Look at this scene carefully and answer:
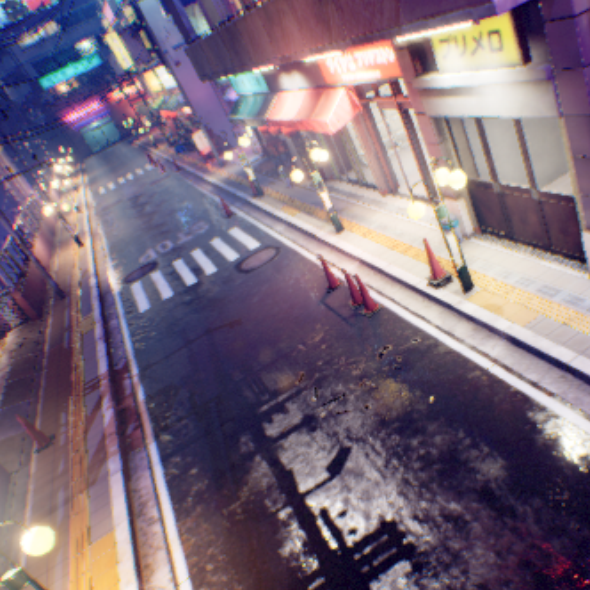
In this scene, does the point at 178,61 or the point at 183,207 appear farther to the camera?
the point at 178,61

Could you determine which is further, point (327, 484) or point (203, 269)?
point (203, 269)

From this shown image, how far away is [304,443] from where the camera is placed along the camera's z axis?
869 cm

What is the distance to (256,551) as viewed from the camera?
23.8 feet

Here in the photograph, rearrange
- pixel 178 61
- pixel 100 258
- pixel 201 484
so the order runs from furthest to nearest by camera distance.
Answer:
1. pixel 178 61
2. pixel 100 258
3. pixel 201 484

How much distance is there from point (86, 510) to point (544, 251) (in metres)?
8.87

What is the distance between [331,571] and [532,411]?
3240mm

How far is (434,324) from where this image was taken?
9.85 meters

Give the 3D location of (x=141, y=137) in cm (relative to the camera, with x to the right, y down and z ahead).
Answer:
(-1688, -1757, 6939)

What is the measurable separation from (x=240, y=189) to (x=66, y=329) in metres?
9.62

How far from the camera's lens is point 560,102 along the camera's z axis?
7.35m

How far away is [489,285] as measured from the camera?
31.8 ft

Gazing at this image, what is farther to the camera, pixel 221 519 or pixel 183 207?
pixel 183 207

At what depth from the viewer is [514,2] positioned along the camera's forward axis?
21.0 feet

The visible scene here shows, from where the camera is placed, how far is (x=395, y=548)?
6.27m

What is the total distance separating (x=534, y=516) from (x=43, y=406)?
11.8m

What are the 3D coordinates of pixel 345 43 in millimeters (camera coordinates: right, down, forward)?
(947, -4314, 10160)

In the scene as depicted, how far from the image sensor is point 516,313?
8.64 m

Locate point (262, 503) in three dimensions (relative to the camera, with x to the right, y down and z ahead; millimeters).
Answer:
(-430, 2972, 7982)

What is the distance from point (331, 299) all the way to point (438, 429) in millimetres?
5389

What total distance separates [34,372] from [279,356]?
26.6 feet

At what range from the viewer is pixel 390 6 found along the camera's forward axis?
8.26 meters

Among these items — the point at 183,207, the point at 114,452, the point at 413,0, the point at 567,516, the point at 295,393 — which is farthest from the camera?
the point at 183,207
